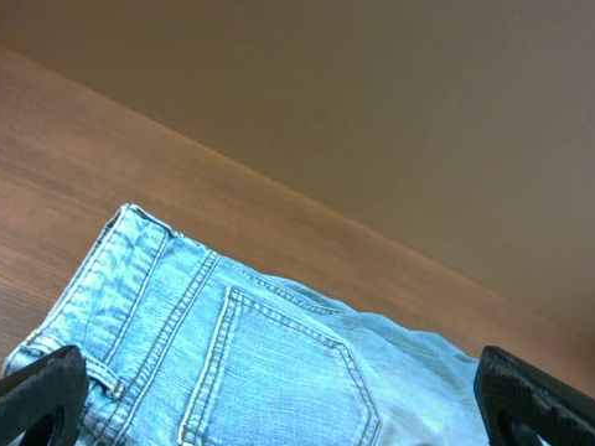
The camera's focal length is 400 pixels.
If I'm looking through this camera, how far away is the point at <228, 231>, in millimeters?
451
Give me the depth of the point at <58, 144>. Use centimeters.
42.0
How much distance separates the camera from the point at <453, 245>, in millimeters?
662
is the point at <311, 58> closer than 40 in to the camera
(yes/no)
Yes.
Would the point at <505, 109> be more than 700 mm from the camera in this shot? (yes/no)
No.
